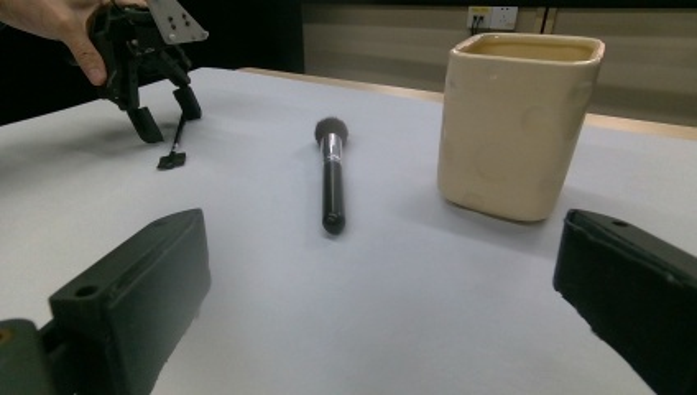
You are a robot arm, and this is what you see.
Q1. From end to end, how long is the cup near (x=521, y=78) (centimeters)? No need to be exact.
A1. 13 centimeters.

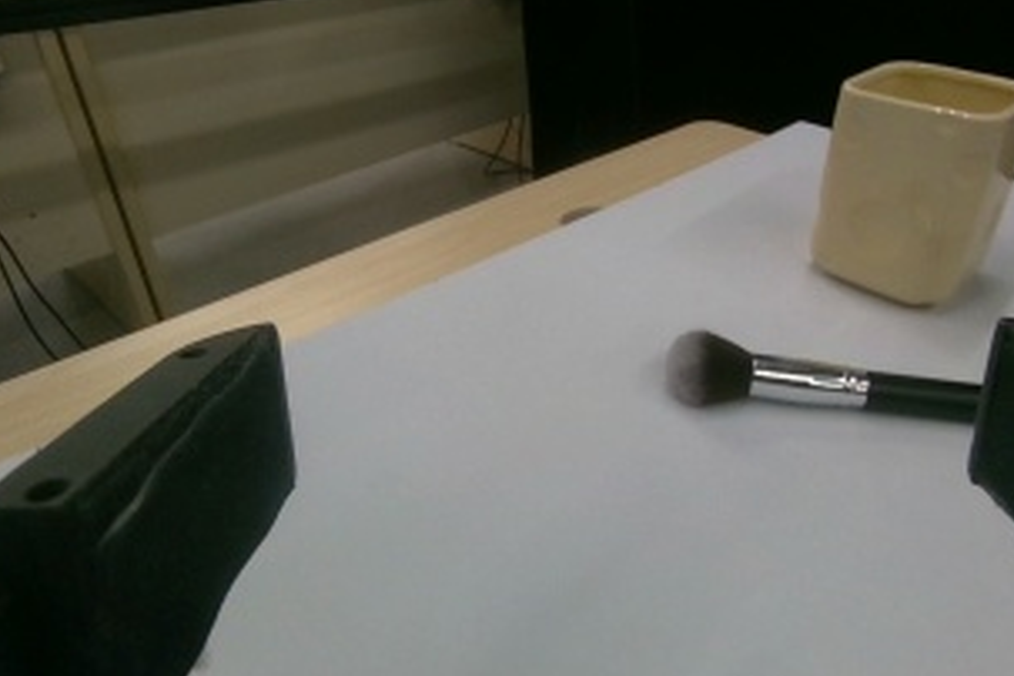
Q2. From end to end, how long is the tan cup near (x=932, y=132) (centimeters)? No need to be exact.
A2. 13 centimeters.

